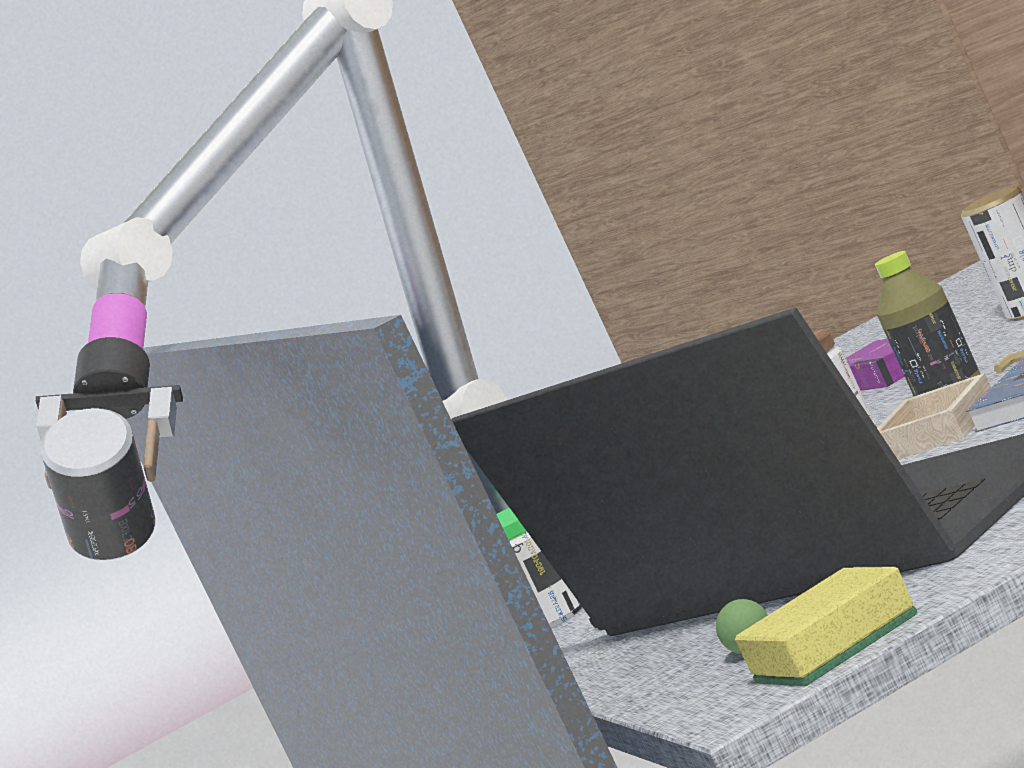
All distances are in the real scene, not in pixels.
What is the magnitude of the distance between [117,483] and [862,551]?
1.944ft

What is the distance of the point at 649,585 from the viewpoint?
2.059 m

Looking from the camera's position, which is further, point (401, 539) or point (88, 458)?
point (88, 458)

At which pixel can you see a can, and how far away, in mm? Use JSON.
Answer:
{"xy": [98, 484], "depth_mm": 2051}

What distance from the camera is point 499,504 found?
2.359 m

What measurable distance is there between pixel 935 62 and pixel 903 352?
3.694m

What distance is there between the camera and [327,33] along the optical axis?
2.344 metres

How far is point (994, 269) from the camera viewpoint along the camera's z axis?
8.465 feet

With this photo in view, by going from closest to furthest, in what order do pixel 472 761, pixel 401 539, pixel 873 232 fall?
pixel 401 539
pixel 472 761
pixel 873 232

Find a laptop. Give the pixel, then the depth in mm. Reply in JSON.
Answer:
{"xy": [725, 478], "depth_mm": 1943}

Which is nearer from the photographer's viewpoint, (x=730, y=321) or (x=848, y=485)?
(x=848, y=485)

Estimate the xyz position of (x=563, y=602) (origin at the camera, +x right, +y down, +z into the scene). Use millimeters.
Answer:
(45, 189, 2240)

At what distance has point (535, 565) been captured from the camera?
223.2cm

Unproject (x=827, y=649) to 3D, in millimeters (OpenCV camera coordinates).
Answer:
(215, 181, 1761)

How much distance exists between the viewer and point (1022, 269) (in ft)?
8.420

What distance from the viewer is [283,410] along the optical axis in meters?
1.982

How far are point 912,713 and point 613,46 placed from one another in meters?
3.115

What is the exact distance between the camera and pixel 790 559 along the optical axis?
196.3cm

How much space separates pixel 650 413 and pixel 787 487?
11.6cm
